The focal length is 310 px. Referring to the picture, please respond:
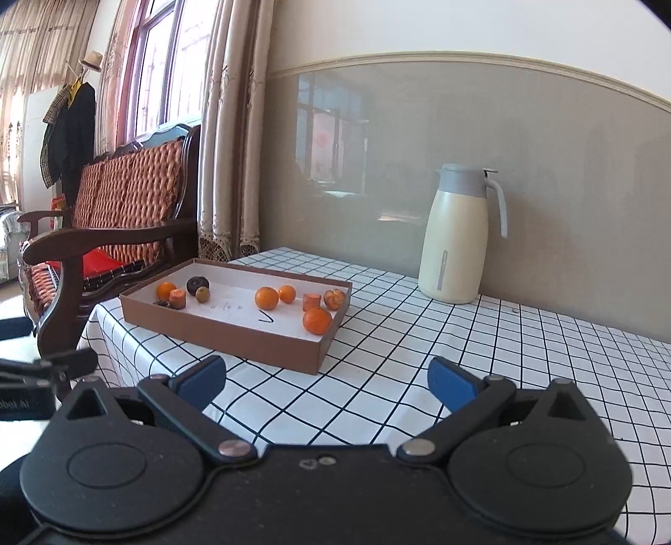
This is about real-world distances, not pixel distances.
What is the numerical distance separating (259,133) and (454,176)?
576 mm

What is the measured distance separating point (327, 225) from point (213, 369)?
2.510 feet

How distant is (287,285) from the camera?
54.2cm

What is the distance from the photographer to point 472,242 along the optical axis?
0.55m

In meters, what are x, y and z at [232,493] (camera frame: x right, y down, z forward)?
(-0.016, 0.036, 0.043)

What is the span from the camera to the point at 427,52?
577mm

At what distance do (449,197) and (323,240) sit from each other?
40.5cm

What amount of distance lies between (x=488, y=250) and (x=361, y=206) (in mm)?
336

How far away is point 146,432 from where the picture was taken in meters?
0.06

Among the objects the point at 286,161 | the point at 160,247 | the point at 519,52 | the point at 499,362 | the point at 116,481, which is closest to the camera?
the point at 116,481

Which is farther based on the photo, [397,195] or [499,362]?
[397,195]

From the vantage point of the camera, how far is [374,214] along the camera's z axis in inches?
30.37

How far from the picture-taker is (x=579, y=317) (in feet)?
1.78

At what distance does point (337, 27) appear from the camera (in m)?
0.67

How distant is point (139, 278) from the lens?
0.88 metres

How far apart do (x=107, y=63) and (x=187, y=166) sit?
164.5cm

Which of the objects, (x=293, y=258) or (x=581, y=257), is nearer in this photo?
(x=581, y=257)

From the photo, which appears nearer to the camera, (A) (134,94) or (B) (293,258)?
(B) (293,258)

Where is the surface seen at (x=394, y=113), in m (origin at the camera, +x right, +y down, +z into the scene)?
(0.163, -0.418, 0.671)

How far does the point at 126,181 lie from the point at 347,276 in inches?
46.54

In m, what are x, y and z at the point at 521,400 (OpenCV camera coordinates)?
(0.057, 0.034, 0.076)

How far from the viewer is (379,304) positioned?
56.9 centimetres

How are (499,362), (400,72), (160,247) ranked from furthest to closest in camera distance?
(160,247) → (400,72) → (499,362)
